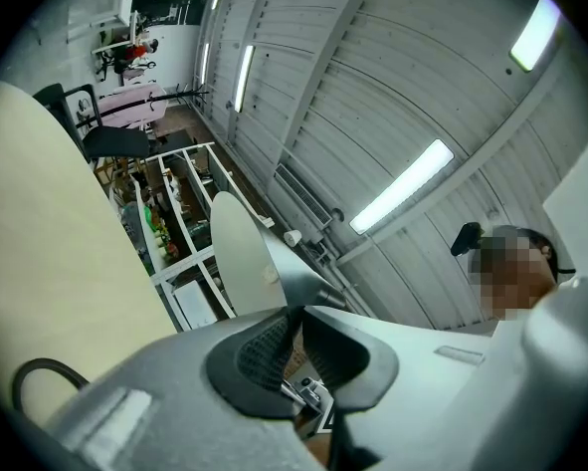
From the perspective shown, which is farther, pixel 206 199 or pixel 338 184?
pixel 338 184

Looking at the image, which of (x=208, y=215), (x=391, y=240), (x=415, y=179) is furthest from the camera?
(x=208, y=215)

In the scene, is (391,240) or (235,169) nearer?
(391,240)

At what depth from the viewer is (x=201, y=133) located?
3330 mm

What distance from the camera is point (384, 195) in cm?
124.4

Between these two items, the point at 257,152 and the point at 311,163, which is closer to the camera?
the point at 311,163

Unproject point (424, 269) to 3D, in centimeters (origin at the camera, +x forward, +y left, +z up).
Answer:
(147.9, -159.0, -41.6)

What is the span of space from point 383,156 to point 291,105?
161.3 centimetres

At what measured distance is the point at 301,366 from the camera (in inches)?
62.65

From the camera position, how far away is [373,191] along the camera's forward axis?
64.61 inches

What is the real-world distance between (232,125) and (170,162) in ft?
5.93

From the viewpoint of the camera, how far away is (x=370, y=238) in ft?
5.70

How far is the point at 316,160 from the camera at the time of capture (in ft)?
6.70

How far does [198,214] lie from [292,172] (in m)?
1.72

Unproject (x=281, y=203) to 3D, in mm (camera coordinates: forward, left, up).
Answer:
(2574, 225, 555)

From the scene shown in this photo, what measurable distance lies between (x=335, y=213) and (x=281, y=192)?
110.3 cm

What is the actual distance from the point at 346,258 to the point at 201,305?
1.92 m

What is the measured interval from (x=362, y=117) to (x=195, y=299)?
2.54m

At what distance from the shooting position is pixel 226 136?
3.37 metres

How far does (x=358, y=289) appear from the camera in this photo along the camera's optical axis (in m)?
2.43

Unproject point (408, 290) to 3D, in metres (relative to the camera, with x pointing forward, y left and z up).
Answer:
(1.677, -1.539, -0.740)

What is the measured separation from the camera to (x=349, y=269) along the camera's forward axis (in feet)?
7.94

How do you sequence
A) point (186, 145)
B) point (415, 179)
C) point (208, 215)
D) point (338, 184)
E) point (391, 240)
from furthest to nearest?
point (186, 145)
point (208, 215)
point (338, 184)
point (391, 240)
point (415, 179)
